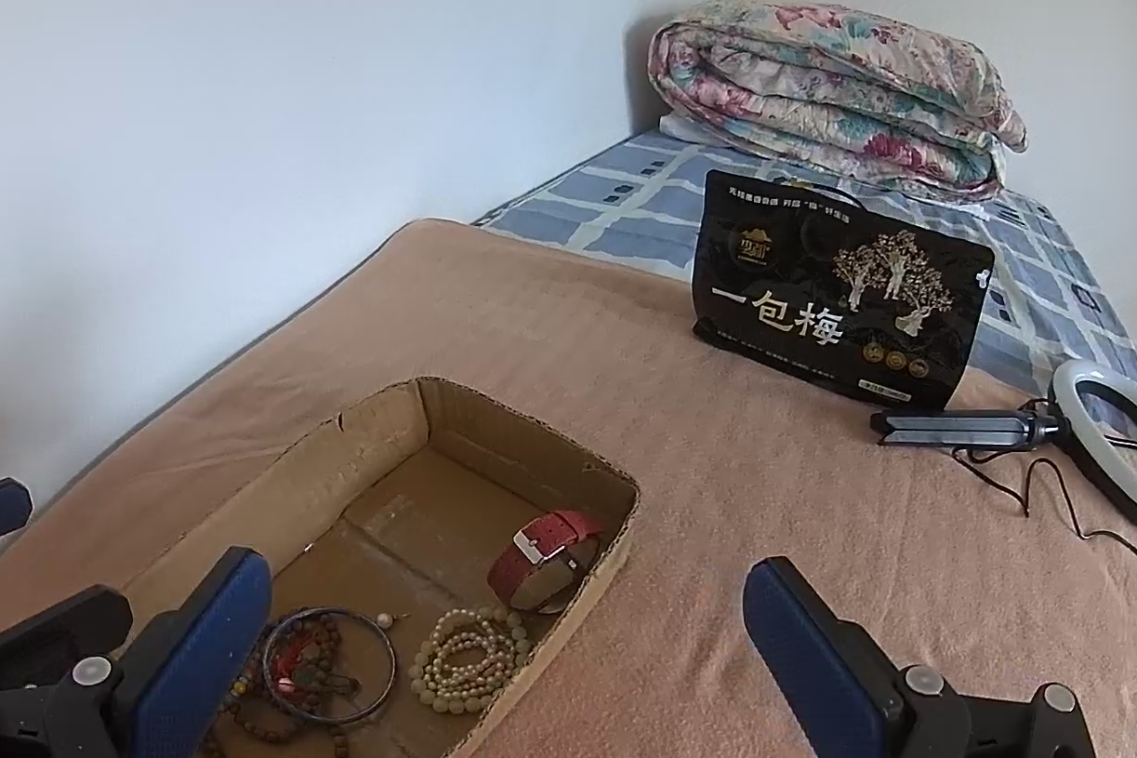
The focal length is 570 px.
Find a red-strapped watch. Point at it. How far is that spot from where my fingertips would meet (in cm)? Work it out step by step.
Where the fingertips would meet: at (506, 543), depth ≈ 12.9 cm
Red-strapped watch: at (556, 547), depth ≈ 25.3 cm
Forward = object depth - fingertip depth = 25.3 - 12.9 = 12.4 cm
Right of the fingertips ≈ 2.4 cm
Down from the fingertips ≈ 3.7 cm
Straight-line distance = √(forward² + right² + down²) = √(12.4² + 2.4² + 3.7²) = 13.2 cm
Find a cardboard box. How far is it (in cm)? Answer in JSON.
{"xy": [391, 510], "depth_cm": 34.4}
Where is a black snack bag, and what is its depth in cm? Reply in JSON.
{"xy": [866, 304], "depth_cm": 36.6}
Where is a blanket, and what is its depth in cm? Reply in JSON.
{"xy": [871, 98], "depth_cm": 77.0}
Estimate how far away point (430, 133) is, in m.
0.64
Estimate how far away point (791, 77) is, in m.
0.84
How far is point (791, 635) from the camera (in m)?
0.09
